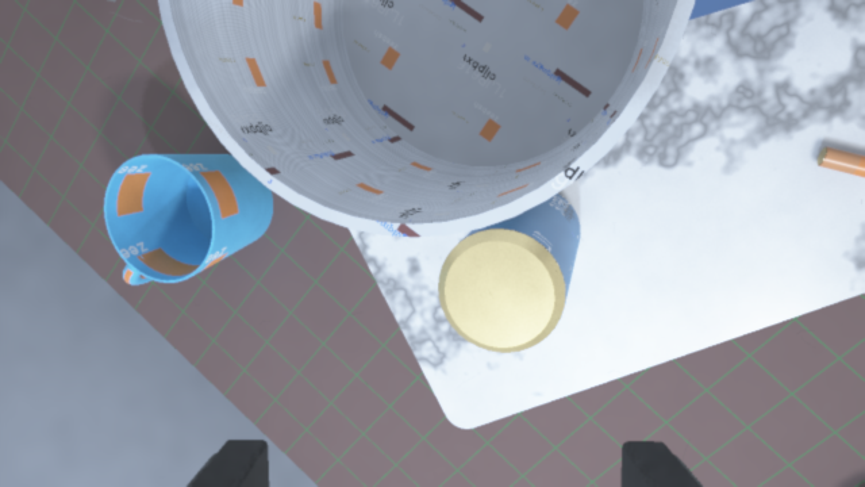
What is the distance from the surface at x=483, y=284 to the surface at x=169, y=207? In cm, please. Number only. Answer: 26
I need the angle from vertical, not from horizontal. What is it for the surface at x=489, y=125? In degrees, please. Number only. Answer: 90
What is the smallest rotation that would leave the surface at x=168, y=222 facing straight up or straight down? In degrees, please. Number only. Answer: 85
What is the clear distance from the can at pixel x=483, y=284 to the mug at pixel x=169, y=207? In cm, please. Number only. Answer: 15
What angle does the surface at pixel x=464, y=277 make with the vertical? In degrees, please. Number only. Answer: 90
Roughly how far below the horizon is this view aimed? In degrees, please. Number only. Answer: 69
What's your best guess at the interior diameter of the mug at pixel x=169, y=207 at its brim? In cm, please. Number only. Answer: 7
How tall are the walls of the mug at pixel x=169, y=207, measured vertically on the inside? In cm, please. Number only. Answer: 7
